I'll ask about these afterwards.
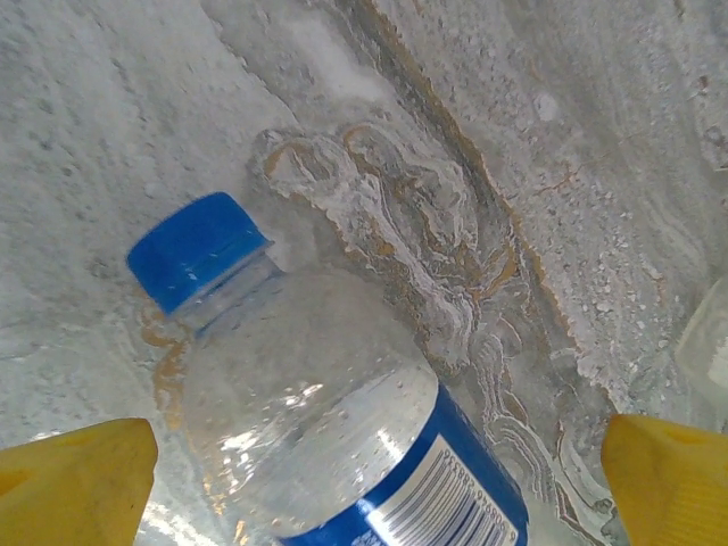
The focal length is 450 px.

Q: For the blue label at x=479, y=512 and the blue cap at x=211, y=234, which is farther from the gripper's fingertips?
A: the blue cap
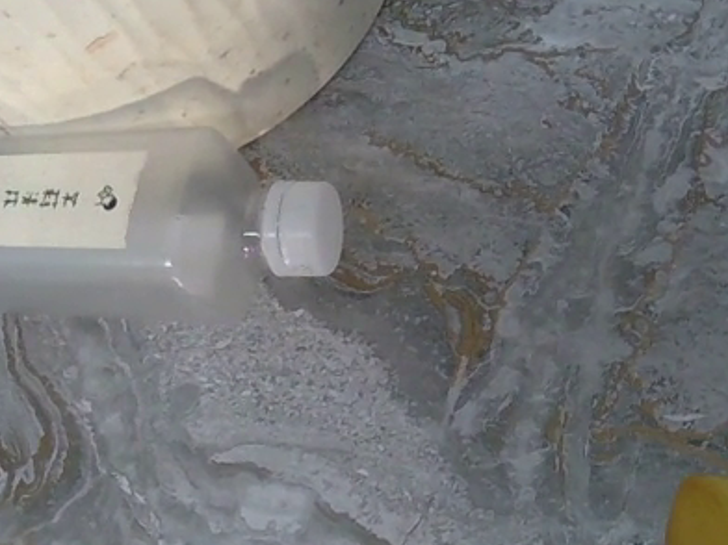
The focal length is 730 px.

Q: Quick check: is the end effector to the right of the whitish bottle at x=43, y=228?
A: yes
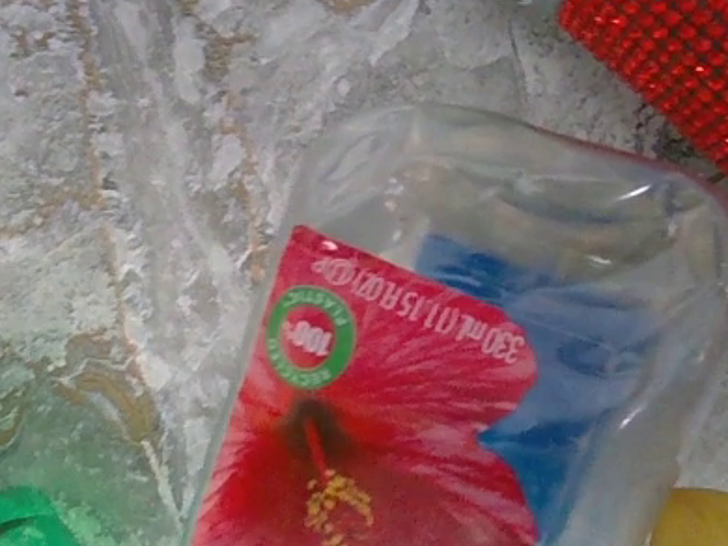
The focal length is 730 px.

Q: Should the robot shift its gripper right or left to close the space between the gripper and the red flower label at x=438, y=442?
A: right
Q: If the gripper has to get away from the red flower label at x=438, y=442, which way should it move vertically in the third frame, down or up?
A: down
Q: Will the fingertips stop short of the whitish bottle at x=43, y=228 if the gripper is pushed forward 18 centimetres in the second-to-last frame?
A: no
